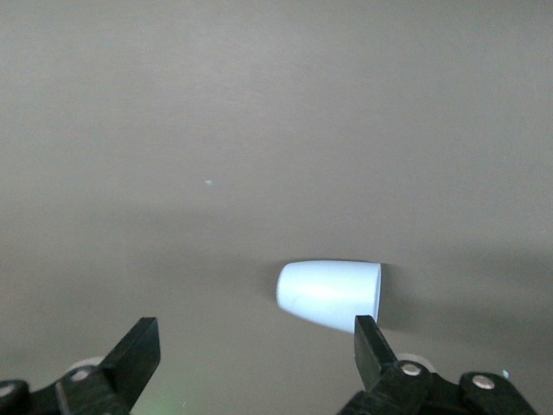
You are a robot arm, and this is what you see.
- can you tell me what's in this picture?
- a pale, tapered cup-like object lies on its side on a plain grey-brown surface, with two black gripper fingers showing along the bottom edge.
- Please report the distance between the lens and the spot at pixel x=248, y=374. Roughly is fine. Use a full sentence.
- Looking through the camera, the spot at pixel x=248, y=374 is about 469 millimeters away.
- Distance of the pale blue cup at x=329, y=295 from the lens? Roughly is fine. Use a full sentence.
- Measured from the camera, the pale blue cup at x=329, y=295 is 344 millimeters away.
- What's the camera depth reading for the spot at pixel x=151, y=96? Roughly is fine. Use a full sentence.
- The range from the camera to the spot at pixel x=151, y=96 is 438 millimeters.
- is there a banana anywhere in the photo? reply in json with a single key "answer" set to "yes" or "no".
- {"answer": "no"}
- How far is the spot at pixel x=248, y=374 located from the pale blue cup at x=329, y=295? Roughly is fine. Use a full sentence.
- A string stretched from the spot at pixel x=248, y=374 to the pale blue cup at x=329, y=295 would measure 213 millimeters.
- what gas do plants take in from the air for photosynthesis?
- carbon dioxide
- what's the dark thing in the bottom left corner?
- a black gripper finger
